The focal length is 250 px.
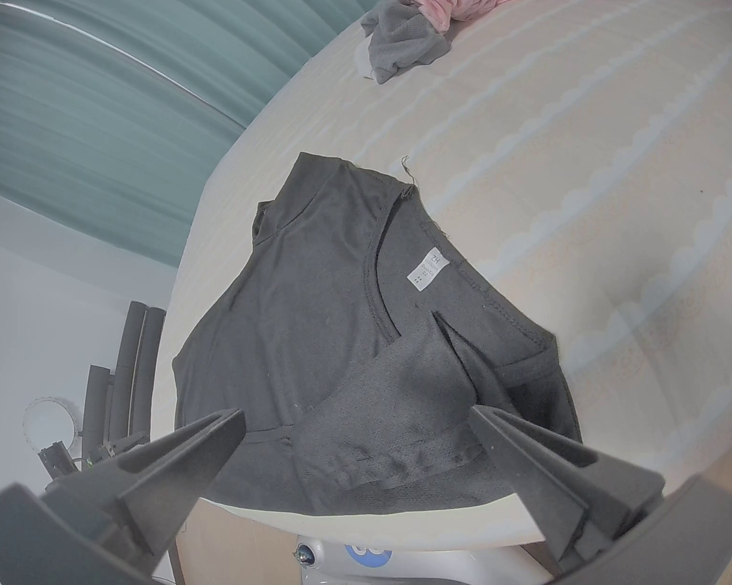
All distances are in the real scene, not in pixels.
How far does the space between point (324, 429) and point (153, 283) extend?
2.639 meters

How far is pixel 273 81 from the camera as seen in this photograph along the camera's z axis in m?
1.041

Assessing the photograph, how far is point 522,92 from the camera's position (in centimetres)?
17.1

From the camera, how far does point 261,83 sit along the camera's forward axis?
102.8 centimetres

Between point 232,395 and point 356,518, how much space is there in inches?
8.58

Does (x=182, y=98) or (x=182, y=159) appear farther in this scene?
(x=182, y=159)

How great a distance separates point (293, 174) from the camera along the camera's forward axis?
1.057 ft

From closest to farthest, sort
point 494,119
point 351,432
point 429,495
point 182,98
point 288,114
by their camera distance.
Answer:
point 429,495 < point 351,432 < point 494,119 < point 288,114 < point 182,98

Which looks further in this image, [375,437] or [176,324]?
[176,324]

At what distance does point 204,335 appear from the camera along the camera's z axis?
411mm

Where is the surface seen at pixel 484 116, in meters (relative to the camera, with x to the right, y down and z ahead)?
(0.115, -0.167, 0.192)

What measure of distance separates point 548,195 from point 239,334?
0.372 metres

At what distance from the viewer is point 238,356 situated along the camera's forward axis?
301 mm

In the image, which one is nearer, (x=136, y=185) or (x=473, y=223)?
(x=473, y=223)

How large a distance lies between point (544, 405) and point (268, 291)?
299 millimetres

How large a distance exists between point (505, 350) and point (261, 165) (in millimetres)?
637

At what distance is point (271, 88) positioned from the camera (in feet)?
3.491

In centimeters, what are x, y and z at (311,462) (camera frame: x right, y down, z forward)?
(-4.1, 13.3, 16.6)

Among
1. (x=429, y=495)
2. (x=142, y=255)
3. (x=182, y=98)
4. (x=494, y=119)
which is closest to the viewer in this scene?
(x=429, y=495)

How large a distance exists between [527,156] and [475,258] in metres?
0.095

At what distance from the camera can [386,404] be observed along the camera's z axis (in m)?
0.151

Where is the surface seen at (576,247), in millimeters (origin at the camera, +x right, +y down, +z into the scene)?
(130, -27, 124)

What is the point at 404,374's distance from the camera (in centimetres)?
15.3
